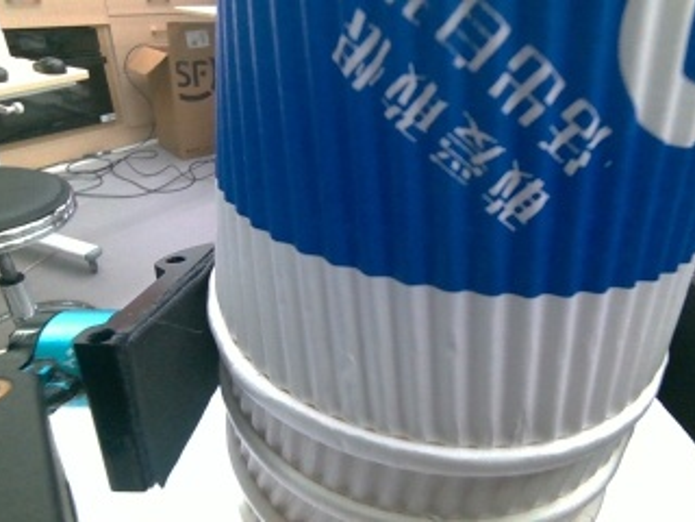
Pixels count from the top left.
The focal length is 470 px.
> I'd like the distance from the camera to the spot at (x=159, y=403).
approx. 6.9 cm
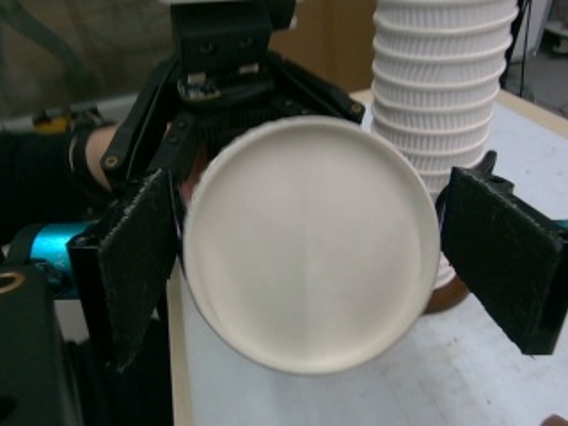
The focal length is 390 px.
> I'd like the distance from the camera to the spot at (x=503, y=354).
approx. 28.4 cm
